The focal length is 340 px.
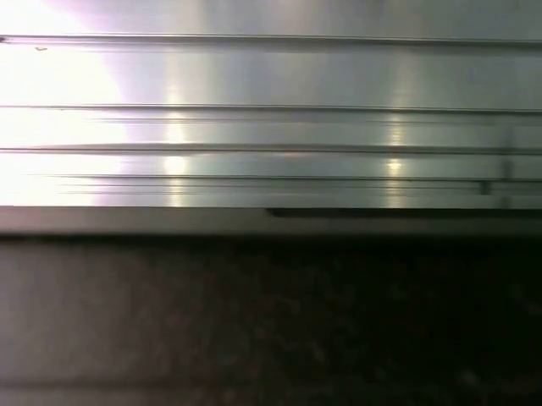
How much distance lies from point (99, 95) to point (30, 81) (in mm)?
39

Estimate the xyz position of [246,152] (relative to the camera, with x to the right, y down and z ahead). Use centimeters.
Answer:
(-1.4, -3.2, 19.8)

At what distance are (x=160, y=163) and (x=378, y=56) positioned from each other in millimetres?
143

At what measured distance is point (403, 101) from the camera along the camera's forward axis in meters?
0.197

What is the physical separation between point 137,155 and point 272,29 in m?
0.107

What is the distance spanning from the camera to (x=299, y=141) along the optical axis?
0.197 m

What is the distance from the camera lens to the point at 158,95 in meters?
0.196

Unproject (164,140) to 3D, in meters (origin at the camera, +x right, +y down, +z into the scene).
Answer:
(-0.063, -0.040, 0.198)

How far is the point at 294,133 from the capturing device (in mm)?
198

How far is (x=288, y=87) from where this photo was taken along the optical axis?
0.196 metres

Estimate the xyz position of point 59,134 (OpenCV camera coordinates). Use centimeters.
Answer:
(-12.5, -4.3, 19.6)

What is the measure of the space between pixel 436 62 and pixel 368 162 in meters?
0.071

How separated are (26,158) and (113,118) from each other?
0.058 meters

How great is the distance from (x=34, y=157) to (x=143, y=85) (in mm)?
79

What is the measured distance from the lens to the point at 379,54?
0.635ft

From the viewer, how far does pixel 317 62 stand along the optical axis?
194mm

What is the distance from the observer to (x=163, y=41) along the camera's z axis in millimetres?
190

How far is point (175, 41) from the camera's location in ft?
0.624
